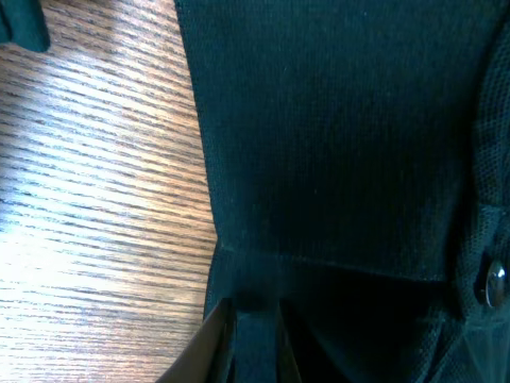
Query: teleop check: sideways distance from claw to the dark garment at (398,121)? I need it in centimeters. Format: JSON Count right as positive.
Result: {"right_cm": 3.0}
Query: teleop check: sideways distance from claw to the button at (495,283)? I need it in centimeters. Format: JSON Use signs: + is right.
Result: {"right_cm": 5.4}
